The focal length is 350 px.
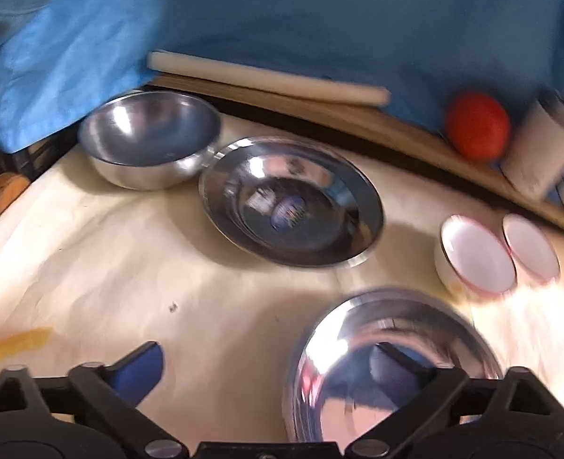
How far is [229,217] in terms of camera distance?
27.4cm

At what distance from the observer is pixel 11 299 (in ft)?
0.598

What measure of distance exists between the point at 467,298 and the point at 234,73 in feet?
0.935

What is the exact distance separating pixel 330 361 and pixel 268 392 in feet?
0.141

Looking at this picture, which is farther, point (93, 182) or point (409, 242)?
point (409, 242)

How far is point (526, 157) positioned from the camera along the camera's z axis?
0.963 feet

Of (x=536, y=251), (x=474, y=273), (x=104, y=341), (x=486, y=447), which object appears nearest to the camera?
(x=486, y=447)

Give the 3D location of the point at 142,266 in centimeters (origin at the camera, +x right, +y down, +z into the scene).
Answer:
(-9.9, 2.5, 23.7)

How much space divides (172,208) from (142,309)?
9.6 centimetres

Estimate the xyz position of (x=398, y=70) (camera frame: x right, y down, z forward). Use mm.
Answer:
(126, -174, 340)

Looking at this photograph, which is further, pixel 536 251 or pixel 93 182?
pixel 536 251

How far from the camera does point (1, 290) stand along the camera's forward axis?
0.178m

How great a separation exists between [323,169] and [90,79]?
233 mm

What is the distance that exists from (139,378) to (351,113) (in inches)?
11.70

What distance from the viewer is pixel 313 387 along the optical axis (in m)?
0.192

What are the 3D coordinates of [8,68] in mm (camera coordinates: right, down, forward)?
(-179, -113, 164)

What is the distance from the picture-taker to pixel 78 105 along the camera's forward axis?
262 millimetres

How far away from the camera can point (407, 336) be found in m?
0.228

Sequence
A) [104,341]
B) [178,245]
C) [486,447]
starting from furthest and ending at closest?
[178,245] → [104,341] → [486,447]

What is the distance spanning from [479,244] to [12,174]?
1.339ft

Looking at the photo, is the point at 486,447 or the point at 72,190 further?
the point at 72,190

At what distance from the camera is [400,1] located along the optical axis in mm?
278

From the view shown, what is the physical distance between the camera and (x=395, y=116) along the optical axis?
1.121 ft
